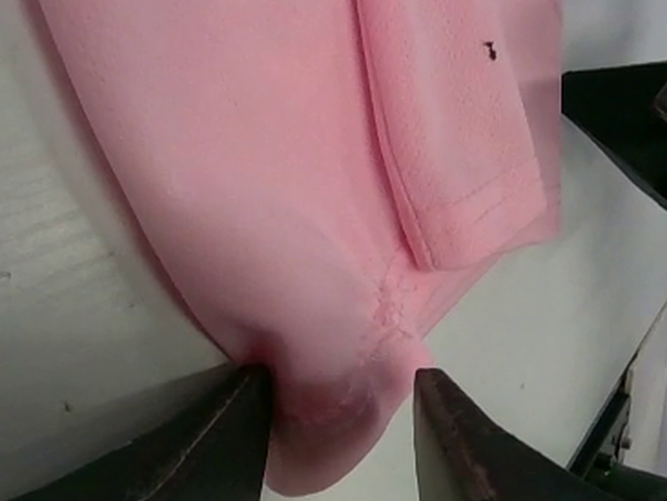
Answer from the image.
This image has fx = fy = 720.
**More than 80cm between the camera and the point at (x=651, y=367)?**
No.

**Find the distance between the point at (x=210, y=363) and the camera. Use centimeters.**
13.9cm.

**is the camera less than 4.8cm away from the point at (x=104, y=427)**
No.

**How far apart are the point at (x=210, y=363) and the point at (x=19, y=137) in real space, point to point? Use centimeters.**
5.7cm.

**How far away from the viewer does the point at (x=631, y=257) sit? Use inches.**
18.1in.

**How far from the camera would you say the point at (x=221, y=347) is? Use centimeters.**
14.0cm.

